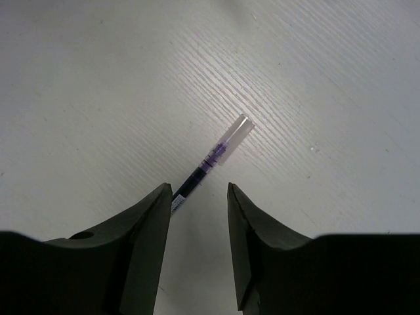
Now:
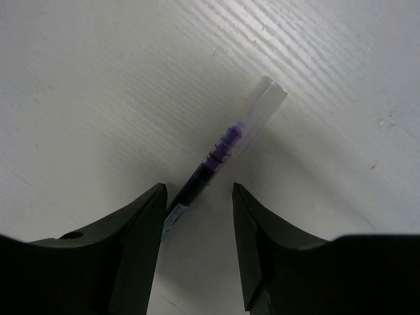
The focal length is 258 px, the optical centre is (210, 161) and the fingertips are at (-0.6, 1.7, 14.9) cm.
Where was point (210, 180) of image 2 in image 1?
[202, 180]
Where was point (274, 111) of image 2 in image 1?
[246, 136]
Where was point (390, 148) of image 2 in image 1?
[317, 165]
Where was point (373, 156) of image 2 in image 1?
[308, 170]
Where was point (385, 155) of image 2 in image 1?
[315, 170]
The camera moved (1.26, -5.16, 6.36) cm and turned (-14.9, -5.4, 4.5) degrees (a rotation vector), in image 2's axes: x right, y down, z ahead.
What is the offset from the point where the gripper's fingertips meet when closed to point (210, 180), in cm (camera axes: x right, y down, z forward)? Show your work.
Same point in image 1: (202, 180)
Lens distortion: small
Corrected for the turn = (202, 180) rotated by (14.9, 5.4, -4.5) degrees = (225, 112)
Disparity in y = 112 - 180 = -68 px
Pixels from centre = 112 - 161 = -49 px
Depth = (focal length × move down - pixels from centre × move ahead) / disparity = (258 × (-5.16) - (-49) × 6.36) / (-68) = (-1331.28 - (-311.64)) / (-68) = -1019.64 / (-68) = 15.0 cm
Right of the camera = (x - centre x) × depth / focal length = (210 - 210) × 15.0 / 258 = 0.0 cm
Down from the camera = (y - centre y) × depth / focal length = (180 - 161) × 15.0 / 258 = 1.1 cm
From the fingertips = (right, down, depth) - fingertips = (0.0, 1.1, 15.0) - (-0.6, 1.7, 14.9) = (0.6, -0.6, 0.1) cm
Between the fingers? yes
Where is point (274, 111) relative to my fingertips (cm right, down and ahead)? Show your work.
Same point in image 1: (246, 136)
Lens distortion: small
Corrected for the turn = (246, 136) rotated by (14.9, 5.4, -4.5) degrees = (269, 60)
Disparity in y = 60 - 111 = -51 px
Pixels from centre = 60 - 161 = -101 px
Depth = (focal length × move down - pixels from centre × move ahead) / disparity = (258 × (-5.16) - (-101) × 6.36) / (-51) = (-1331.28 - (-642.36)) / (-51) = -688.92 / (-51) = 13.5 cm
Right of the camera = (x - centre x) × depth / focal length = (274 - 210) × 13.5 / 258 = 3.3 cm
Down from the camera = (y - centre y) × depth / focal length = (111 - 161) × 13.5 / 258 = -2.6 cm
From the fingertips = (right, down, depth) - fingertips = (3.3, -2.6, 13.5) - (-0.6, 1.7, 14.9) = (3.9, -4.3, -1.4) cm
Between the fingers? no
